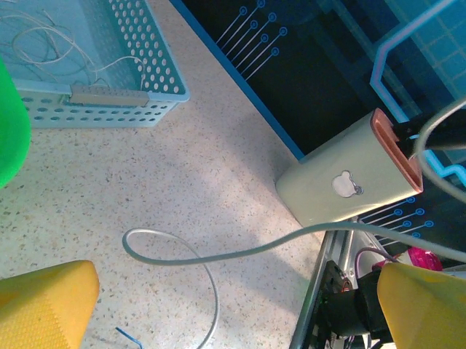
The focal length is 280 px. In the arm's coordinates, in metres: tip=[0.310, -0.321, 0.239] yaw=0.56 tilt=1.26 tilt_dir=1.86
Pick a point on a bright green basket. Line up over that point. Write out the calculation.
Bright green basket: pixel (15, 125)
Where the gripper would land: (61, 348)
Gap right in the picture ≈ -0.097 m
Gap up in the picture ≈ 0.113 m
Picture right, in the arm's axes = (cos(yaw), sin(yaw)) = (cos(0.56), sin(0.56)) = (0.847, 0.531)
Picture up, in the arm's axes = (-sin(yaw), cos(yaw)) = (-0.531, 0.847)
Move = gap right · picture right + gap up · picture up = -0.097 · (0.847, 0.531) + 0.113 · (-0.531, 0.847) = (-0.142, 0.044) m
Target = tip + move = (0.310, -0.321) + (-0.142, 0.044) = (0.168, -0.277) m
Distance to move = √((-0.142)² + 0.044²) = 0.149 m
Lined up before moving (within 0.02 m)? 0.149 ≥ 0.02, so no
